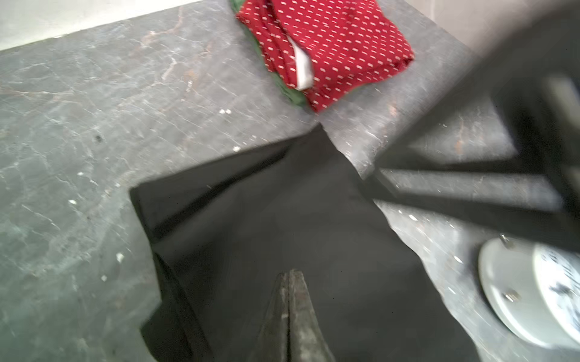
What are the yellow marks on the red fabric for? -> The marks are white, not yellow.
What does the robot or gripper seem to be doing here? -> It seems to be handling or folding cloth on a flat surface.
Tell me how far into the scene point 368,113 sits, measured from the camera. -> Around 0.286 m.
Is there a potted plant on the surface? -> No, there is no potted plant in view.
